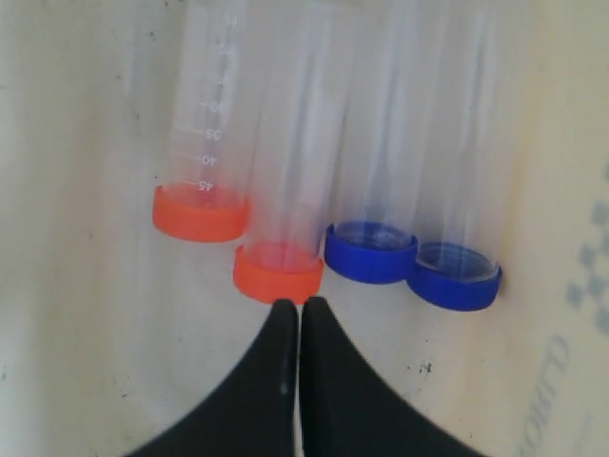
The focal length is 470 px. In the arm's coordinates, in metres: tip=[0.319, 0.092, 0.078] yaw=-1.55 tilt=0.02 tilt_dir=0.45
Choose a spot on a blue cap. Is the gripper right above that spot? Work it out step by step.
Blue cap: pixel (371, 252)
Going straight down, the gripper lands at: (301, 231)
Gap right in the image ~ 0.024 m
Gap up in the image ~ 0.003 m
Image right, in the arm's axes = (cos(yaw), sin(yaw)) = (cos(-1.55), sin(-1.55)) = (0.021, -1.000)
Image up, in the arm's axes = (-sin(yaw), cos(yaw)) = (1.000, 0.021)
Move = gap right * image right + gap up * image up = 0.024 * (0.021, -1.000) + 0.003 * (1.000, 0.021) = (0.004, -0.024) m
Target = tip + move = (0.319, 0.092) + (0.004, -0.024) = (0.323, 0.068) m
Distance to move = sqrt(0.004**2 + (-0.024)**2) = 0.024 m
Lined up (within 0.02 m)? 0.024 >= 0.02, so no
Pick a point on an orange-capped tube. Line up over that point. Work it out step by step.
Orange-capped tube: pixel (278, 264)
Going straight down, the gripper lands at: (301, 231)
Gap right in the image ~ -0.008 m
Gap up in the image ~ -0.005 m
Image right, in the arm's axes = (cos(yaw), sin(yaw)) = (cos(-1.55), sin(-1.55)) = (0.021, -1.000)
Image up, in the arm's axes = (-sin(yaw), cos(yaw)) = (1.000, 0.021)
Move = gap right * image right + gap up * image up = -0.008 * (0.021, -1.000) + (-0.005) * (1.000, 0.021) = (-0.005, 0.008) m
Target = tip + move = (0.319, 0.092) + (-0.005, 0.008) = (0.314, 0.100) m
Distance to move = sqrt((-0.005)**2 + 0.008**2) = 0.009 m
Lined up to begin with (within 0.02 m)? 0.009 < 0.02, so yes
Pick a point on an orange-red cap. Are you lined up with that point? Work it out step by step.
Orange-red cap: pixel (188, 213)
Going straight down, the gripper lands at: (301, 231)
Gap right in the image ~ -0.039 m
Gap up in the image ~ 0.015 m
Image right, in the arm's axes = (cos(yaw), sin(yaw)) = (cos(-1.55), sin(-1.55)) = (0.021, -1.000)
Image up, in the arm's axes = (-sin(yaw), cos(yaw)) = (1.000, 0.021)
Move = gap right * image right + gap up * image up = -0.039 * (0.021, -1.000) + 0.015 * (1.000, 0.021) = (0.014, 0.039) m
Target = tip + move = (0.319, 0.092) + (0.014, 0.039) = (0.333, 0.131) m
Distance to move = sqrt(0.014**2 + 0.039**2) = 0.041 m
Lined up (within 0.02 m)? 0.041 >= 0.02, so no
